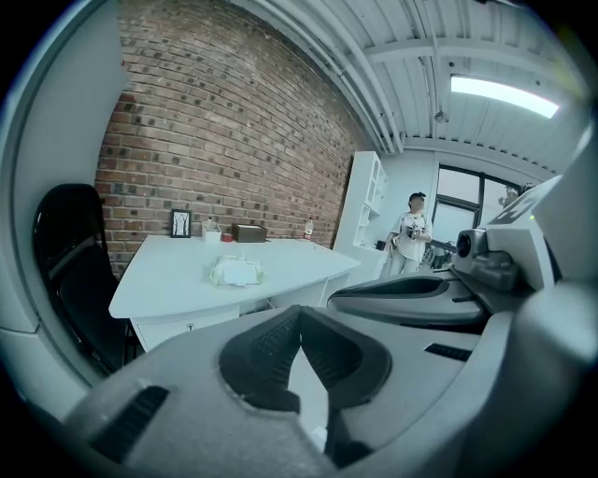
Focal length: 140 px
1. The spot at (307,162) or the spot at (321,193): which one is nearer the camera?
the spot at (307,162)
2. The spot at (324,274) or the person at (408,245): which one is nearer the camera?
the spot at (324,274)
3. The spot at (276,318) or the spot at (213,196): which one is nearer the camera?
the spot at (276,318)
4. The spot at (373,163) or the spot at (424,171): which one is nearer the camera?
the spot at (373,163)
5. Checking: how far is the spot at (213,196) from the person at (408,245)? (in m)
about 1.90 m
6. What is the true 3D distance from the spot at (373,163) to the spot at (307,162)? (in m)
about 0.85 m
